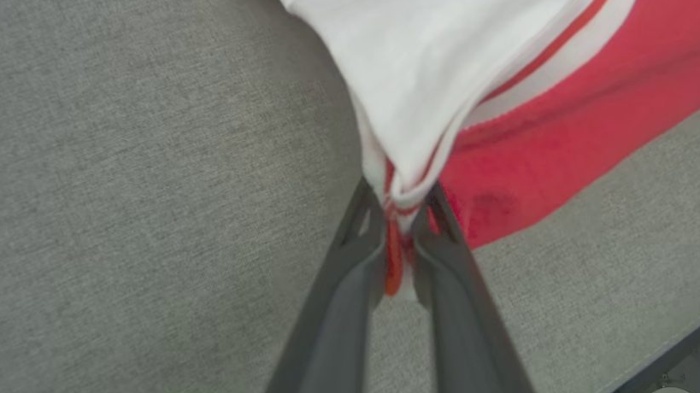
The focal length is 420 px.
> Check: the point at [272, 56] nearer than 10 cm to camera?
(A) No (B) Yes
(A) No
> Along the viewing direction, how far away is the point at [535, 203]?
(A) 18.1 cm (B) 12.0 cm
(A) 18.1 cm
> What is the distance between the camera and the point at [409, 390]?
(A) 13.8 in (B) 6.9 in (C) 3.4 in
(B) 6.9 in
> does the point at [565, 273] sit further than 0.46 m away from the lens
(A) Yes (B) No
(B) No
